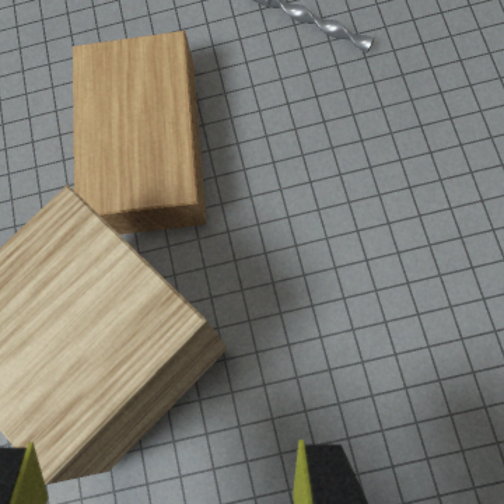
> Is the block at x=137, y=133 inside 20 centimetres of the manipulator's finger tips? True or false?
true
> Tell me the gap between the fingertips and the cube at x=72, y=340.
4.1 centimetres
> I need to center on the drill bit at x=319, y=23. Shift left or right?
right
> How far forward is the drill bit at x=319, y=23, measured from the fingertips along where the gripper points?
15.0 centimetres
